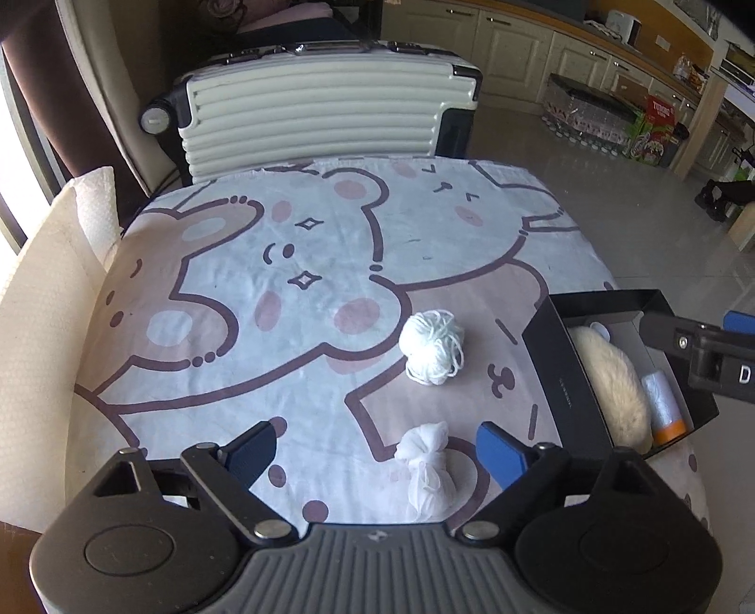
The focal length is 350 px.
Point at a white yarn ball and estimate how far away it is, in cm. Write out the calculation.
Position in the image: (433, 348)
Edge pixels: (431, 310), (431, 385)
Size in pixels = 385 − 310 = 75 px
Actual size ≈ 6.8 cm
Distance from the camera = focal length × actual size / size in pixels = 350 × 6.8 / 75 = 31.7 cm
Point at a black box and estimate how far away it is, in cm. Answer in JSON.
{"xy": [564, 378], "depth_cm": 29.4}
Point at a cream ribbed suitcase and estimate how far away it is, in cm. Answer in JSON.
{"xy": [325, 118], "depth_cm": 46.2}
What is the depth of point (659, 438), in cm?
28.0
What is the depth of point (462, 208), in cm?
48.3
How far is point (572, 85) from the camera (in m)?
0.980
